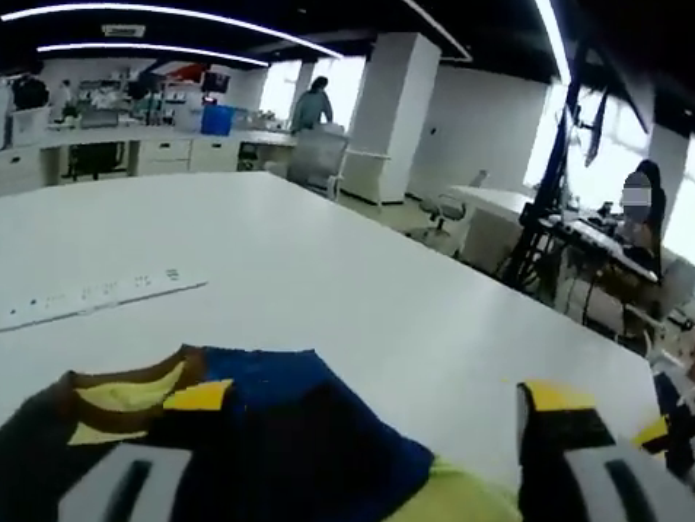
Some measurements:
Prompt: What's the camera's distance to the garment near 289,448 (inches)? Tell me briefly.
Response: I'd say 6.9 inches.

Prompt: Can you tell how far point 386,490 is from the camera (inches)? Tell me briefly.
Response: 6.1 inches or so.

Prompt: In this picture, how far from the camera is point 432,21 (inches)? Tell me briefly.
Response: That's 115.3 inches.

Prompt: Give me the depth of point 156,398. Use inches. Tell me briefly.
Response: About 7.1 inches from the camera.

